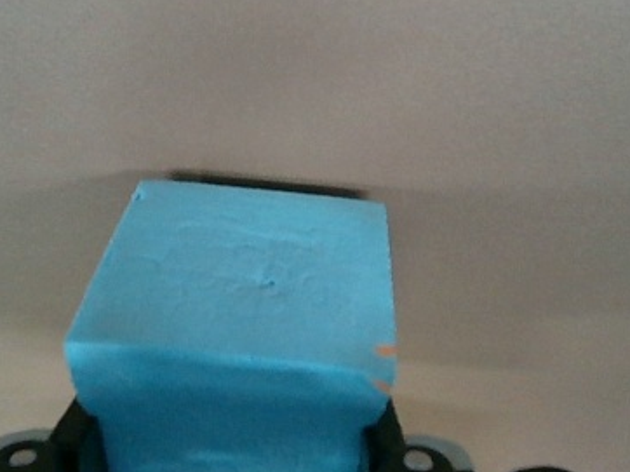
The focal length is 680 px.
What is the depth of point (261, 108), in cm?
16.5
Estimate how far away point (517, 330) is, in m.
0.197
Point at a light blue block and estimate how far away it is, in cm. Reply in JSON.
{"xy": [230, 343], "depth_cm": 12.4}
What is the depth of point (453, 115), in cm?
16.2
